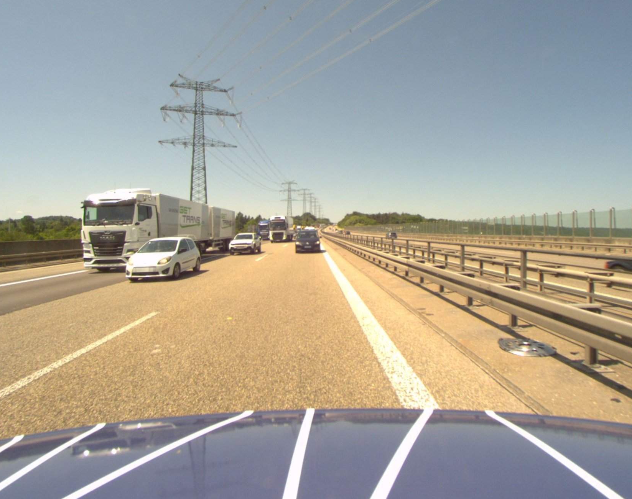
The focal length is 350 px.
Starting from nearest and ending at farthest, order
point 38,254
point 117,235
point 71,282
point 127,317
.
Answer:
point 127,317 < point 71,282 < point 117,235 < point 38,254

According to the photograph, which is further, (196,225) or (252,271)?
(196,225)

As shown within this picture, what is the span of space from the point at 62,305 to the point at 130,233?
255 inches

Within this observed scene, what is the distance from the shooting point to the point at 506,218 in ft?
146

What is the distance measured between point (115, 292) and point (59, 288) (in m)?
2.65

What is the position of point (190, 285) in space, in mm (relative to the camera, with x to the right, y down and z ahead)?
(-4165, 1165, 11474)

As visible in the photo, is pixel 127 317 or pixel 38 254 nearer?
pixel 127 317

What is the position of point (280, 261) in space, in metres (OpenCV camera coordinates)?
(-1.92, 0.65, 18.68)

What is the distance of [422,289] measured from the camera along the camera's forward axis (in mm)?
8582

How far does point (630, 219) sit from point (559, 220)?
292 inches

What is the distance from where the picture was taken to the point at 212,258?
22437mm

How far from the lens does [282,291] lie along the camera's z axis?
31.6 ft

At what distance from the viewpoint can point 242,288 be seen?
33.6ft

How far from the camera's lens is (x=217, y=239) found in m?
26.8

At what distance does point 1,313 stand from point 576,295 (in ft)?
44.2

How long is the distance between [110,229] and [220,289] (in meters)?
8.27

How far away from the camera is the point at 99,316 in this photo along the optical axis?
287 inches

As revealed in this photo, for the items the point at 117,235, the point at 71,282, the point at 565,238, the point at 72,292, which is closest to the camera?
the point at 72,292

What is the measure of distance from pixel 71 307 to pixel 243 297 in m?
4.11

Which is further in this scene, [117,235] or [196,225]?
[196,225]

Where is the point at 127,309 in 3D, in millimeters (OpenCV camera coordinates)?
(-4273, 1349, 7885)

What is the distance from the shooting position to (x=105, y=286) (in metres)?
11.8

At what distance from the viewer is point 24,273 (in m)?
16.9
